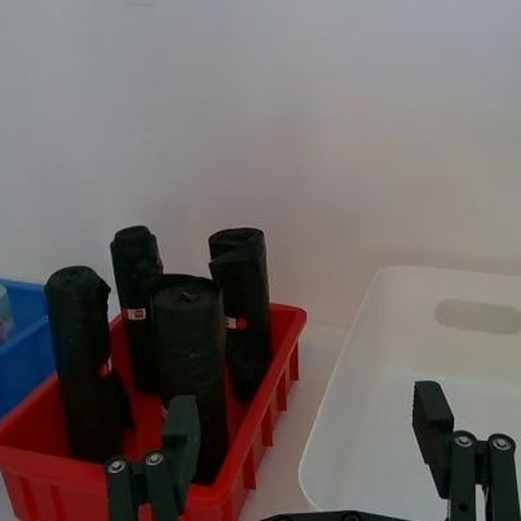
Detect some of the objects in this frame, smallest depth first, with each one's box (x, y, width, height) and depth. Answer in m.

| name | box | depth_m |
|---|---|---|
| black garbage bag roll | [150, 275, 79, 210] | 0.331 |
| black garbage bag roll | [46, 267, 88, 195] | 0.389 |
| black garbage bag roll | [209, 228, 64, 176] | 0.427 |
| black garbage bag roll | [110, 226, 53, 168] | 0.449 |

